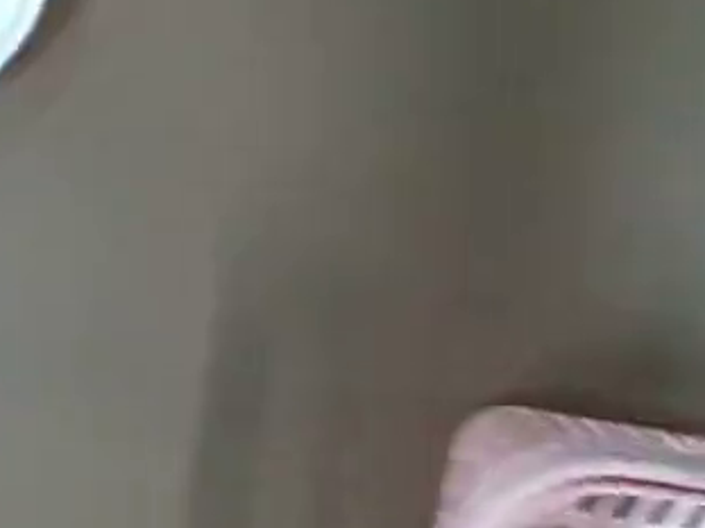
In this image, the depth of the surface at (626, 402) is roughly 18 inches.
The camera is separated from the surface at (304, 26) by 17 inches.
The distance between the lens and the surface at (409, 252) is 18 inches.
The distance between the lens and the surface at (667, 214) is 18 inches.
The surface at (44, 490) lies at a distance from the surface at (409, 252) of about 9 inches.
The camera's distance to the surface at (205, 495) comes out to 18 inches.
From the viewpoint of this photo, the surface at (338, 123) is 17 inches away.
